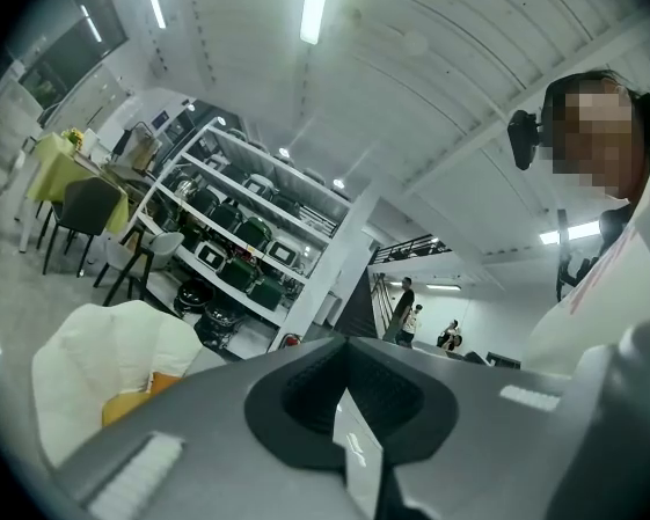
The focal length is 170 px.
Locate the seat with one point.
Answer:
[94, 352]

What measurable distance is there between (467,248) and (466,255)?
134 mm

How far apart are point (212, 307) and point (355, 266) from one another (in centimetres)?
337.0

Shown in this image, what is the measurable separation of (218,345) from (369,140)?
2.72 meters

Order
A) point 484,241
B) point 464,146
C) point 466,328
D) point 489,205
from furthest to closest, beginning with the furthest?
point 466,328, point 484,241, point 489,205, point 464,146

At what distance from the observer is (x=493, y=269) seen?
2488 mm

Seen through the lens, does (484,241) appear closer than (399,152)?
No

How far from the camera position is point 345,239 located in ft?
6.82

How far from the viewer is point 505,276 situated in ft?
7.90

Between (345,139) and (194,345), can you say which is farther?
(345,139)

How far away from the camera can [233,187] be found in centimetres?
152.6

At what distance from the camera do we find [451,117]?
3.620 ft

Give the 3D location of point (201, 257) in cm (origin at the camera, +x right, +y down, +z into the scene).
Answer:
(-117.7, -1.7, 151.3)

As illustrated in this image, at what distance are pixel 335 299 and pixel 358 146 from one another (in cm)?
319.7

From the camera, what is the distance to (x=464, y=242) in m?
2.49

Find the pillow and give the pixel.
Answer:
[131,401]

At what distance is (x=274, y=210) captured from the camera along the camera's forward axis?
5.044ft

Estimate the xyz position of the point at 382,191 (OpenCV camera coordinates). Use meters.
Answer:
(0.801, -0.966, 2.277)

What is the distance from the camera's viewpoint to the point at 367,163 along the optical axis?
7.514ft
